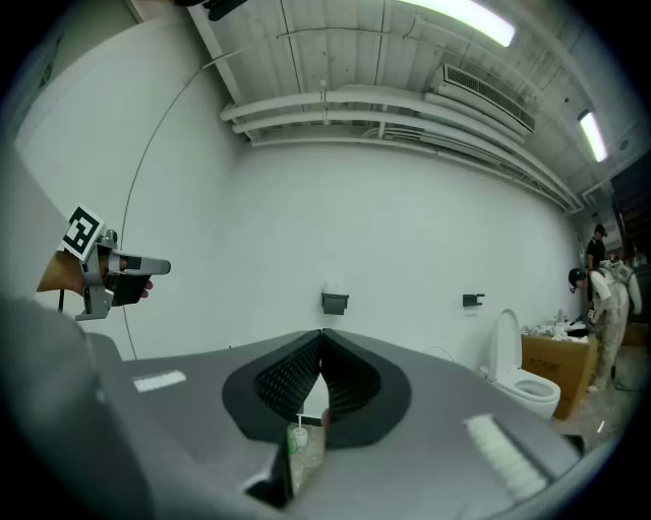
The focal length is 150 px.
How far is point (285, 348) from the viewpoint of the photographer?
7.6cm

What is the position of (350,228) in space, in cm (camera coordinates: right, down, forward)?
(22.0, -25.4, 130.1)

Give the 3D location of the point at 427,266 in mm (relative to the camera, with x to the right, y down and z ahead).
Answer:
(891, 81, 1185)

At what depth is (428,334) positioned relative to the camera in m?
1.071

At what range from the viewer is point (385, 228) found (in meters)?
1.281

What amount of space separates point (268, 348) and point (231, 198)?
6.074ft

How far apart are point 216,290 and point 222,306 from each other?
161 mm

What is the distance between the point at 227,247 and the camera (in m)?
1.348

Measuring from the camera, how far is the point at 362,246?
1.262 meters

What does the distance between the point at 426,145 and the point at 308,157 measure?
1.383 meters

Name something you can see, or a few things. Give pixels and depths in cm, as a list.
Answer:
- holder (334, 301): 109.4 cm

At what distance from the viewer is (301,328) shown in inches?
45.45

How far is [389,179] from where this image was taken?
1.383 metres

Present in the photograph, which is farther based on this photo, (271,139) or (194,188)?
(271,139)

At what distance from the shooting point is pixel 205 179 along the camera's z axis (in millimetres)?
1188

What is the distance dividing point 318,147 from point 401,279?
5.382ft

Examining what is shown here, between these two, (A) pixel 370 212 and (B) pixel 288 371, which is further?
(A) pixel 370 212

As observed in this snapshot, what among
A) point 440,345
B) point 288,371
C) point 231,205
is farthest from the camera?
point 231,205
